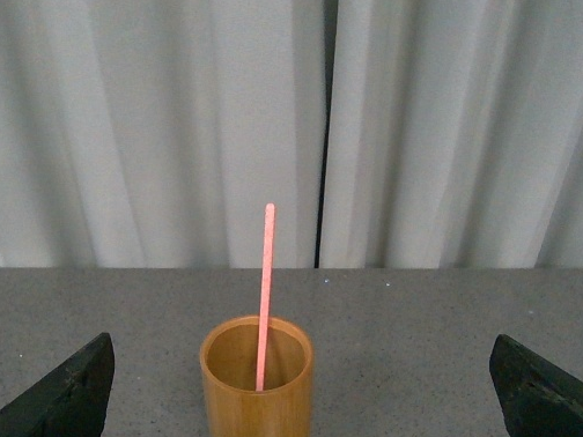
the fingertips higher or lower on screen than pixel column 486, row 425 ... Higher.
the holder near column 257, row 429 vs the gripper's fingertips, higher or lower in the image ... Lower.
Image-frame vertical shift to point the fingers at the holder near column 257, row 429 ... Down.
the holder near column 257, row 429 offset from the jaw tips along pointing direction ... 127 millimeters.
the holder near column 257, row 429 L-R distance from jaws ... Left: 7 millimeters.
